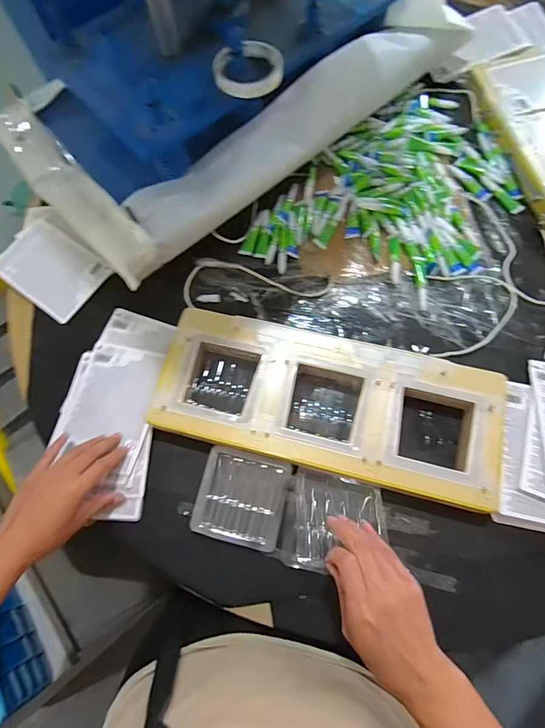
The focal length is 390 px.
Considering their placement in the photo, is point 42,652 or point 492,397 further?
point 42,652

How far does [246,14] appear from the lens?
584 millimetres

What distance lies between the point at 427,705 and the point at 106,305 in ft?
1.917

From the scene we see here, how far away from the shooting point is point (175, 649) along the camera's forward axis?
0.415m

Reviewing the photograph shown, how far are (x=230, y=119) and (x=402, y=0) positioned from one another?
1.140ft

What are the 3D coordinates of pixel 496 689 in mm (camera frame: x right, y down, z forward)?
(612, 887, 1071)

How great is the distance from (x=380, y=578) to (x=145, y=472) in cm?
30.4

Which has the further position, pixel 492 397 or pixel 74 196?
pixel 74 196

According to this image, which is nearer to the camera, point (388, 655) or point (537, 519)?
point (388, 655)

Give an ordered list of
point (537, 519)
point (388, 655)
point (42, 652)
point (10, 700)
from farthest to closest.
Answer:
point (42, 652)
point (10, 700)
point (537, 519)
point (388, 655)

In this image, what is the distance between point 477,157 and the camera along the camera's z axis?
63.8 centimetres

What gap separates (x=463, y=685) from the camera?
1.054ft

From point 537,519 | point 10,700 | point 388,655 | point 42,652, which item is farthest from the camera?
point 42,652

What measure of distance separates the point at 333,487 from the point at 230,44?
567 mm

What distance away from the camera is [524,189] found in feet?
2.008

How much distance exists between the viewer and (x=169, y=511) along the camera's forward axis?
48.4 centimetres

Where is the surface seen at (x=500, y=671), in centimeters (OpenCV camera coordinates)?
(63.6, 85.6, 109.5)

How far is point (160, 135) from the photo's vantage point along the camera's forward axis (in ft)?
1.671

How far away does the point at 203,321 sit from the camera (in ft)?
1.730

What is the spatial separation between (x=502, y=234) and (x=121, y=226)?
556mm

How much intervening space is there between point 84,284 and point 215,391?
280 millimetres

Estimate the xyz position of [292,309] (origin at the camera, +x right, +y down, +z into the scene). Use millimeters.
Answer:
(29, -80, 575)

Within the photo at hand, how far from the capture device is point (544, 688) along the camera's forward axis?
105.6 centimetres
